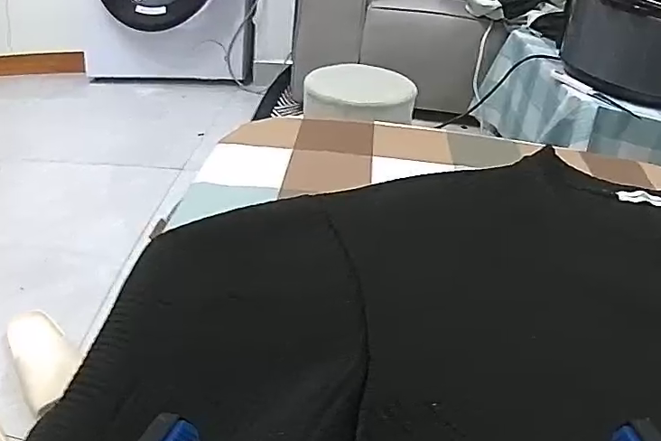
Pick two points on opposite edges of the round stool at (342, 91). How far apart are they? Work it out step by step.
True span ≈ 29.5 cm
Opposite edges: (303, 89), (416, 95)
Apparent span = √((416 - 303)² + (95 - 89)²) = 113 px
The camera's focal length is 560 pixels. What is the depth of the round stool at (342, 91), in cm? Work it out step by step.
Depth = focal length · true span / apparent span = 560 · 29.5 / 113 = 146.2 cm
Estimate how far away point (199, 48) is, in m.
1.798
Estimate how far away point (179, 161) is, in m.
1.414
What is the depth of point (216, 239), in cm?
30.8
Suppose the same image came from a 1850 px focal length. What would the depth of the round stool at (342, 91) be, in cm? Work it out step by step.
Depth = focal length · true span / apparent span = 1850 · 29.5 / 113 = 483.0 cm
